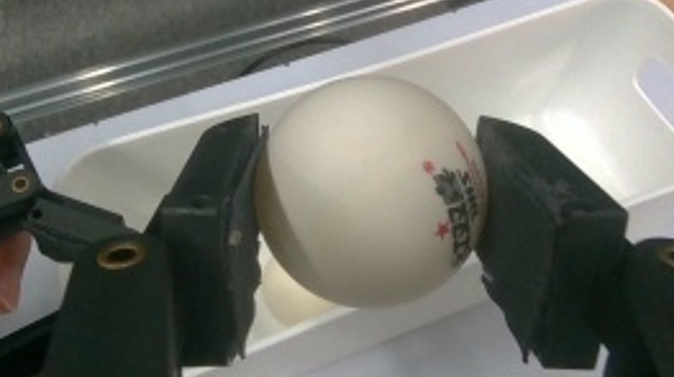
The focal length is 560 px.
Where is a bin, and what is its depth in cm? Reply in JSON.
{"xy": [590, 57], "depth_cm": 29.1}
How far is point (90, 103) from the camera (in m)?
1.19
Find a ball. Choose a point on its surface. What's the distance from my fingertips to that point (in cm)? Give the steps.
Where the fingertips would meet: at (355, 165), depth ≈ 11.2 cm
Ball: at (367, 209), depth ≈ 7.9 cm
Forward = object depth - fingertip depth = 7.9 - 11.2 = -3.3 cm
Right of the fingertips ≈ -0.1 cm
Down from the fingertips ≈ 0.4 cm
Straight-line distance = √(forward² + right² + down²) = √((-3.3)² + (-0.1)² + 0.4²) = 3.3 cm
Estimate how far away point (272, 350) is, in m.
0.19
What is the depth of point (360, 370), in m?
0.26
